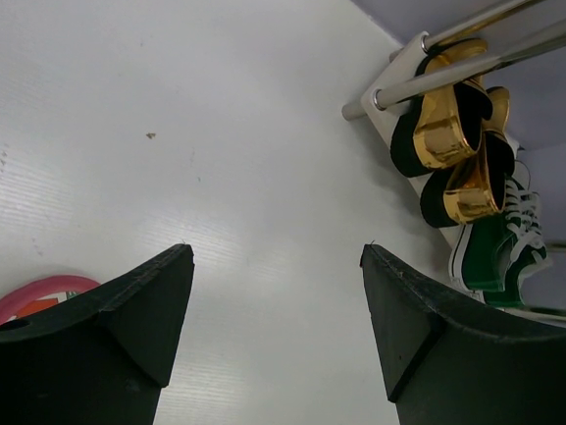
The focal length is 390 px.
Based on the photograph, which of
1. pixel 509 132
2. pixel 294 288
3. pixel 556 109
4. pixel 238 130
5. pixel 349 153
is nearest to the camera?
pixel 238 130

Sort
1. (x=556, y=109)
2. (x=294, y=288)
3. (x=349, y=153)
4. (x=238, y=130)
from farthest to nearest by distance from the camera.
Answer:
(x=556, y=109)
(x=349, y=153)
(x=294, y=288)
(x=238, y=130)

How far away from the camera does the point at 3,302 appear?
32.2cm

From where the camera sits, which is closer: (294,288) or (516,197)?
(294,288)

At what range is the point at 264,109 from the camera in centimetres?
49.6

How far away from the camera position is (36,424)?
67 millimetres

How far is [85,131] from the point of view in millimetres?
378

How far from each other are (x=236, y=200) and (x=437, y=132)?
268 millimetres

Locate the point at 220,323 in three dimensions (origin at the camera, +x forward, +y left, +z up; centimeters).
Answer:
(44.7, 7.3, -12.8)

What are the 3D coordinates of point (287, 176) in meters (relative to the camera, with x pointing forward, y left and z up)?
(0.512, -0.007, 0.049)

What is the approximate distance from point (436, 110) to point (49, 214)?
1.523ft

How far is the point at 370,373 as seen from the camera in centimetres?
57.8

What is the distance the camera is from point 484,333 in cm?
6.1

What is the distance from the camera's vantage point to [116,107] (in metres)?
0.40

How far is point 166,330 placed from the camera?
0.12 metres

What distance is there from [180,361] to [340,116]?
395 mm

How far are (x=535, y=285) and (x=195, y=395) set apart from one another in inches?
29.85

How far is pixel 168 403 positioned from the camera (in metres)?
0.41

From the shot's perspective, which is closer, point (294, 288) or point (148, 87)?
point (148, 87)

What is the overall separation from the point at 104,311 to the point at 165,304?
0.124 ft

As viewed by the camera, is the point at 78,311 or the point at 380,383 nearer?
the point at 78,311

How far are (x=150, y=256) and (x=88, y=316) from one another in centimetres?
34.3

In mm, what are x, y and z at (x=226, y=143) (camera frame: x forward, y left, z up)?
(463, 68, 83)
